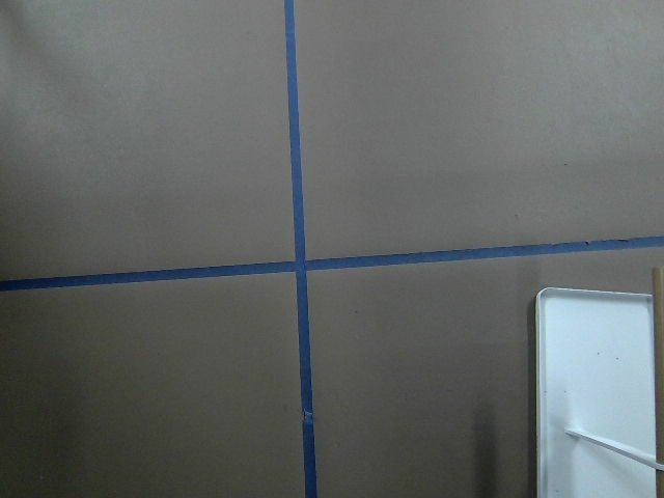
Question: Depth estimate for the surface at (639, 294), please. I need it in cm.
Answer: 43.0 centimetres

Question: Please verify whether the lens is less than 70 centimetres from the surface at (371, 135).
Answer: yes

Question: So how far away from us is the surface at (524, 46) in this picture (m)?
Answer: 0.489 metres

